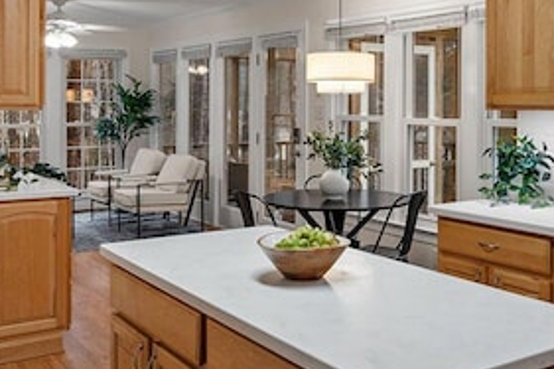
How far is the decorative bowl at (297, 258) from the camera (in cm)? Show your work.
Edges: (257, 241), (347, 247)
Real size ≈ 25.0 cm
Size in the image = √((347 − 257)² + (247 − 241)²) = 90 px
Focal length ≈ 750 px
Distance from the camera = focal length × real size ÷ size in the image = 750 × 25.0 ÷ 90 = 208.3 cm
